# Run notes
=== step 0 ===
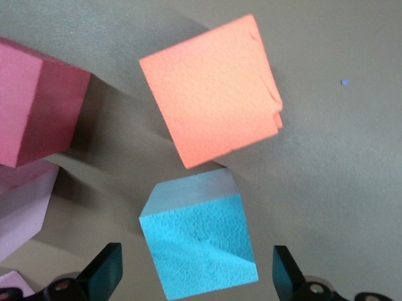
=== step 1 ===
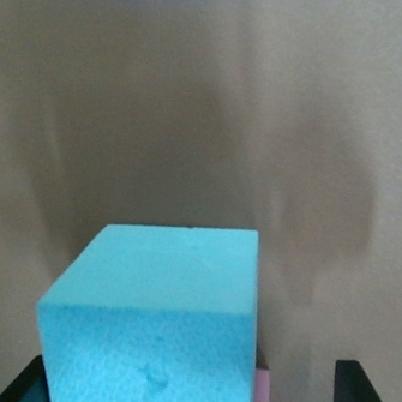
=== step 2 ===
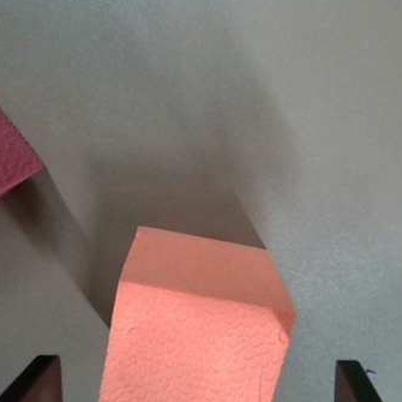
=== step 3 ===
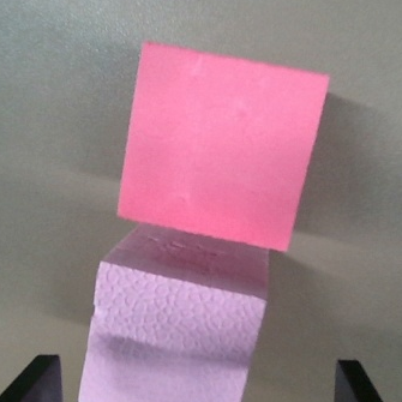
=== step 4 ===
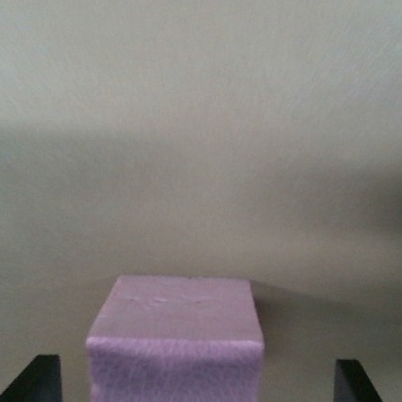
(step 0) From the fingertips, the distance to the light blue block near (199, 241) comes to 0.9 inches.
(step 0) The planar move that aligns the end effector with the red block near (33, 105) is 3.2 inches to the left and 3.7 inches up.
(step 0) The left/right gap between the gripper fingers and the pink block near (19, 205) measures 4.4 inches to the left.
